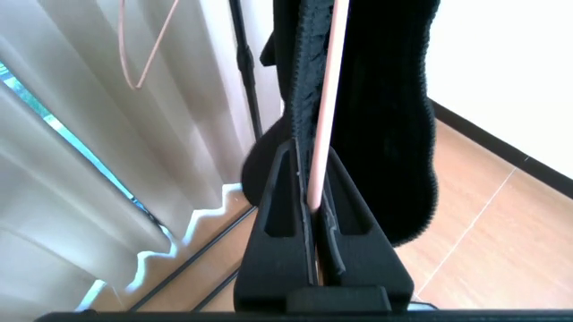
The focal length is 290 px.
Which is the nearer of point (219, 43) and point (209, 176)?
point (219, 43)

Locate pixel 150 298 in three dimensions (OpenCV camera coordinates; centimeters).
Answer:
(-50.6, 52.3, 111.0)

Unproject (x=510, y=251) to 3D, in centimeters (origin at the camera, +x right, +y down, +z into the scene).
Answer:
(88.5, 35.1, 112.5)

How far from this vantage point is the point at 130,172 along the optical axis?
83.9 cm

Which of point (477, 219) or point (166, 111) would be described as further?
point (477, 219)

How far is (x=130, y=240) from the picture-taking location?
1074 mm

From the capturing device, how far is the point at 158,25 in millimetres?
682

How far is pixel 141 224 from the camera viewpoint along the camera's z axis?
989 mm

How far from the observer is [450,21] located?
122.7cm

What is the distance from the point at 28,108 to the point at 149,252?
0.783 meters

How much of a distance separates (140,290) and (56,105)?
2.710 ft

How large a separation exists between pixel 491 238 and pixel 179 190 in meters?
1.249

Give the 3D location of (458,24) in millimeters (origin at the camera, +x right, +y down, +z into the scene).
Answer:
(731, -573, 1207)

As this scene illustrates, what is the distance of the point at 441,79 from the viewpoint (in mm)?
1399

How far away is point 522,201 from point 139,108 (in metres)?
1.521

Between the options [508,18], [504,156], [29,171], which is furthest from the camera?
[504,156]

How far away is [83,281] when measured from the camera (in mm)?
1034

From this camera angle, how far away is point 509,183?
1.299 m

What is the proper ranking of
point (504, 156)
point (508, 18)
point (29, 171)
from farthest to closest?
point (504, 156) > point (508, 18) > point (29, 171)

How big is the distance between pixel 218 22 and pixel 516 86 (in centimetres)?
118.9

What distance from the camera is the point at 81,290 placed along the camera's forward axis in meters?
1.049

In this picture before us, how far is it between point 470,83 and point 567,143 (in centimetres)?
43.0
